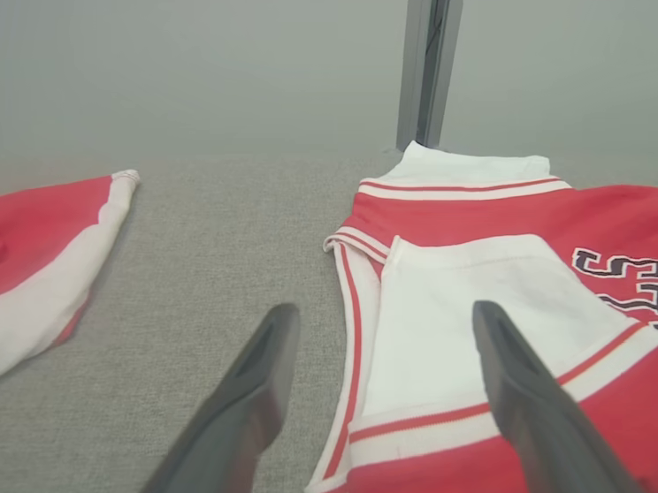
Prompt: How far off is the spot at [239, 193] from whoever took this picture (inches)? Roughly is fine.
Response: Roughly 13 in

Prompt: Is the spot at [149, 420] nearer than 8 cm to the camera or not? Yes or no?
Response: No

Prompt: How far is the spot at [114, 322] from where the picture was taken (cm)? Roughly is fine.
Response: Roughly 23 cm

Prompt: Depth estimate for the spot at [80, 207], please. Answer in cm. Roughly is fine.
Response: Roughly 31 cm

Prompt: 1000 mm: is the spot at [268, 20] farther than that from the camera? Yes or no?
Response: No

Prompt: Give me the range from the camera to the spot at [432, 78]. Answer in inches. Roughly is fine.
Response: Roughly 25 in

